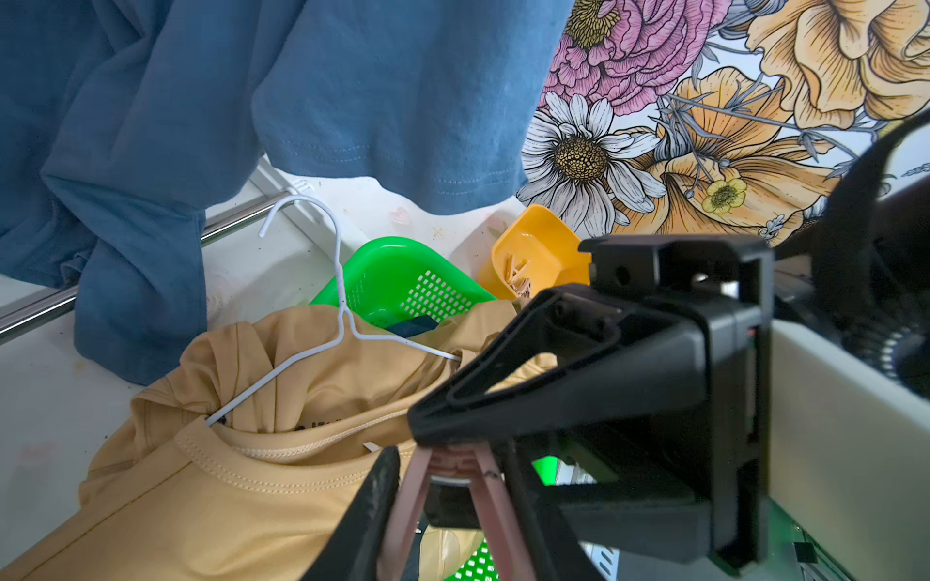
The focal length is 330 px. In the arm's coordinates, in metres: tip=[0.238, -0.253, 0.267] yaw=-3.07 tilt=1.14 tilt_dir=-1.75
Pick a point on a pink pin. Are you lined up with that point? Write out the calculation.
Pink pin: pixel (410, 497)
Going straight down, the gripper lands at: (455, 465)
Gap right in the picture ≈ -0.017 m
Gap up in the picture ≈ -0.008 m
Picture right, in the arm's axes = (cos(yaw), sin(yaw)) = (cos(-3.07), sin(-3.07)) = (-0.997, -0.072)
Picture up, in the arm's axes = (-sin(yaw), cos(yaw)) = (0.072, -0.997)
Move = gap right × picture right + gap up × picture up = -0.017 × (-0.997, -0.072) + (-0.008) × (0.072, -0.997) = (0.016, 0.009) m
Goal = tip + move = (0.238, -0.253) + (0.016, 0.009) = (0.254, -0.244) m
Distance to move = √(0.016² + 0.009²) = 0.018 m
Lined up (within 0.02 m)? 0.018 < 0.02, so yes
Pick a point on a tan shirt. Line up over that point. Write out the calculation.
Tan shirt: pixel (226, 478)
Going straight down, the gripper lands at: (455, 465)
Gap right in the picture ≈ -0.064 m
Gap up in the picture ≈ 0.006 m (as if seen from straight overhead; perspective puts the point's pixel below the landing spot)
Picture right, in the arm's axes = (cos(yaw), sin(yaw)) = (cos(-3.07), sin(-3.07)) = (-0.997, -0.072)
Picture up, in the arm's axes = (-sin(yaw), cos(yaw)) = (0.072, -0.997)
Move = gap right × picture right + gap up × picture up = -0.064 × (-0.997, -0.072) + 0.006 × (0.072, -0.997) = (0.064, -0.001) m
Goal = tip + move = (0.238, -0.253) + (0.064, -0.001) = (0.302, -0.254) m
Distance to move = √(0.064² + (-0.001)²) = 0.064 m
Lined up before the move (within 0.02 m)? 0.064 ≥ 0.02, so no
